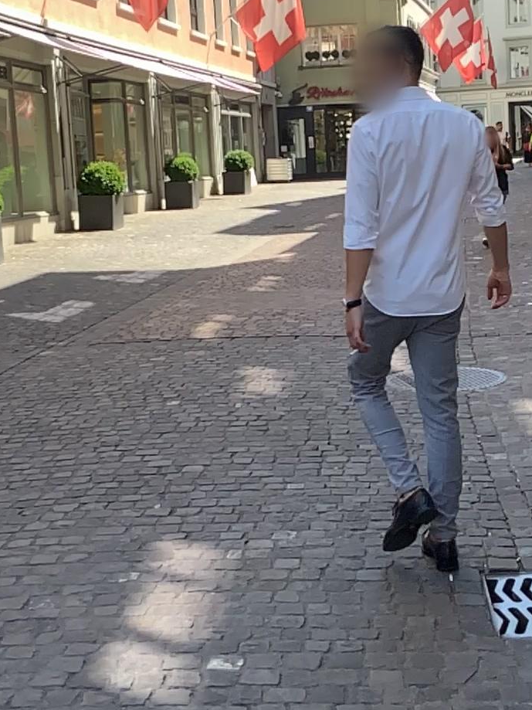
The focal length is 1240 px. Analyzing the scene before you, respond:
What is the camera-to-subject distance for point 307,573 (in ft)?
13.2

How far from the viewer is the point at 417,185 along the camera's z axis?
148 inches

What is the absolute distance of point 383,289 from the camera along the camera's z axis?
3.82 meters

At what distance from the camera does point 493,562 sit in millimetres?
4109
